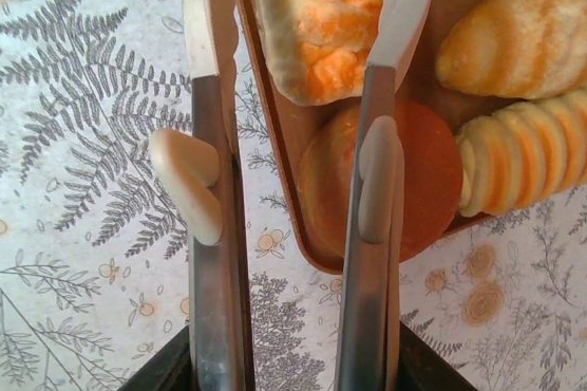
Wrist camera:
Q1. Working right-to-left across the frame, which of the ridged pastry near (541, 37) and the pale flaky pastry near (318, 0) gets handled last, the pale flaky pastry near (318, 0) or the ridged pastry near (541, 37)?
(A) the ridged pastry
(B) the pale flaky pastry
A1. (B) the pale flaky pastry

Q2. If we want the pale flaky pastry near (318, 0) and the ridged pastry near (541, 37) less likely to touch, which way should the pale flaky pastry near (318, 0) be nudged sideways in the picture, right or left?
(A) left
(B) right
A2. (A) left

